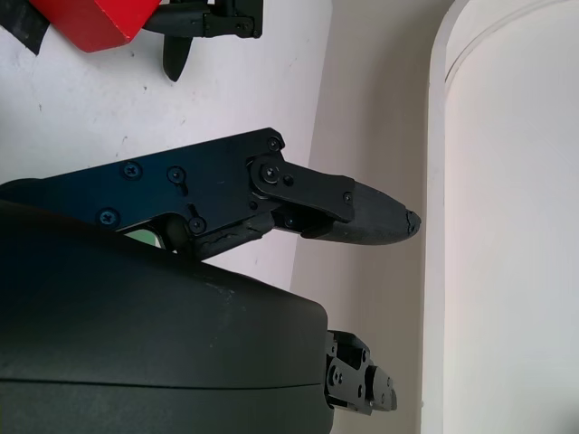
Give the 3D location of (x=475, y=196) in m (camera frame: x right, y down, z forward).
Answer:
(0.446, -0.053, 0.886)

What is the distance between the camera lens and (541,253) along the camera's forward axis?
2.625 feet

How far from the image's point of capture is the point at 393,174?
0.929m

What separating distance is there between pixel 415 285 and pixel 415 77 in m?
0.594

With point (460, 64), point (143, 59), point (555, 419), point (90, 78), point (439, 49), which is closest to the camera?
point (90, 78)

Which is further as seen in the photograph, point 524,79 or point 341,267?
point 524,79

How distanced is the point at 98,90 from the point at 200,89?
0.139 metres

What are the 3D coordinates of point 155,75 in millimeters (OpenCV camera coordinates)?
(-121, -121, 301)

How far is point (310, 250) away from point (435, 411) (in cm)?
39.2

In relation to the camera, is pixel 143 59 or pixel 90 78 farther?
pixel 143 59

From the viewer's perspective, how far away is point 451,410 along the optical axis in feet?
2.435

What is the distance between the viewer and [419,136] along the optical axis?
37.27 inches

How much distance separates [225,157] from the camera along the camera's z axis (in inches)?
3.45

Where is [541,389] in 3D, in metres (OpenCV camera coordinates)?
(0.498, 0.349, 0.718)

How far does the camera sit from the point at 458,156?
93.5cm

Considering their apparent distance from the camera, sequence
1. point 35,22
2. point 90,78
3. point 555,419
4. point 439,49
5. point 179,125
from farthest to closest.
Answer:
1. point 439,49
2. point 555,419
3. point 179,125
4. point 90,78
5. point 35,22

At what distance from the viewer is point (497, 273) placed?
31.87 inches

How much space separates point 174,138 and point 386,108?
793mm

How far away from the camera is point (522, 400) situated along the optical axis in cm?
72.0

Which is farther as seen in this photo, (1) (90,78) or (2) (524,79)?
(2) (524,79)

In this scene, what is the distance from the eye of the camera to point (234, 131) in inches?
17.87

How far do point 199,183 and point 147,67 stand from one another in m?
0.258

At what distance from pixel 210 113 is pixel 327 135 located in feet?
1.854
